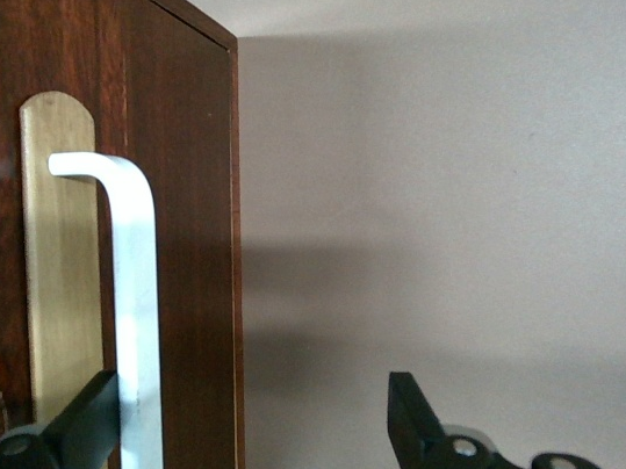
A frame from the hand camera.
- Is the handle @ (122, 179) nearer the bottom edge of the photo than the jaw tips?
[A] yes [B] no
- B
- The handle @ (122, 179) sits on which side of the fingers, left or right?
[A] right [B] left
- B
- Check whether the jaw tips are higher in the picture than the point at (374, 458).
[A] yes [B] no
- A
